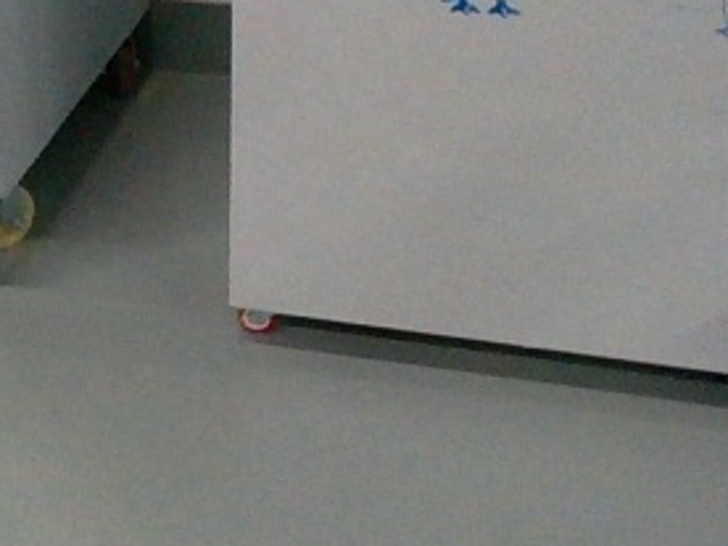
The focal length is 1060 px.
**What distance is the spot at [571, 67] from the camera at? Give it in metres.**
0.767

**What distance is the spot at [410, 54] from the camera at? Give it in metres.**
0.773

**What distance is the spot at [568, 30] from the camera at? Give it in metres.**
0.753

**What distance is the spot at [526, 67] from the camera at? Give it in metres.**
0.770

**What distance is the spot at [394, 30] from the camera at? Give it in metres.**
0.764

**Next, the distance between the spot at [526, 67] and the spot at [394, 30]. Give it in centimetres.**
9.8

